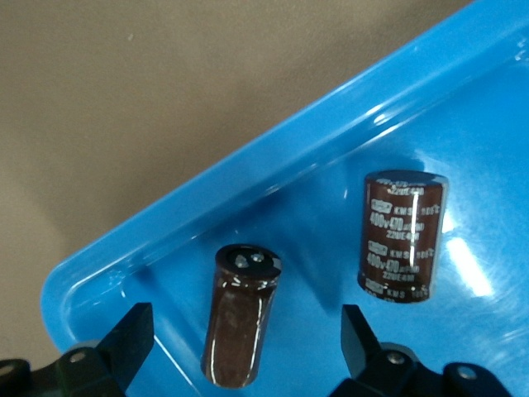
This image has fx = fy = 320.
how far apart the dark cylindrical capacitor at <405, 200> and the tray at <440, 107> About 0.042m
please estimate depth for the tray About 0.121m
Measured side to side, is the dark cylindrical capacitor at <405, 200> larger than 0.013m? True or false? True
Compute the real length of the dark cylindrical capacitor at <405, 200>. About 0.050m
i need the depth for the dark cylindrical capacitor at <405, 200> About 0.109m
